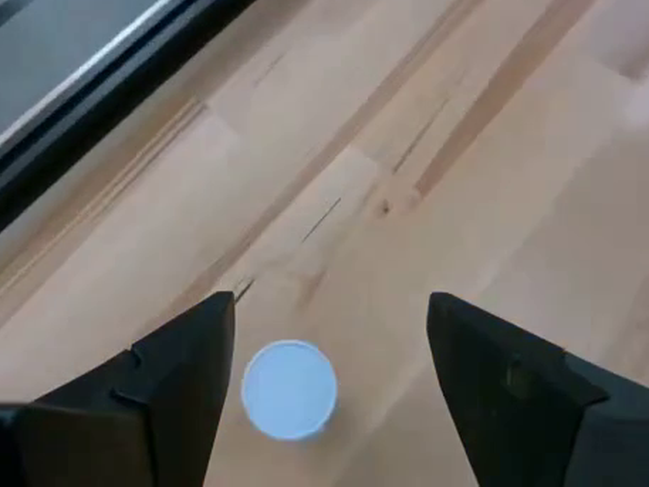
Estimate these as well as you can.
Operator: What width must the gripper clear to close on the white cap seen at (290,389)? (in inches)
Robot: It's about 1.0 inches across.
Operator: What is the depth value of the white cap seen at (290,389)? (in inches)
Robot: That's 4.9 inches.
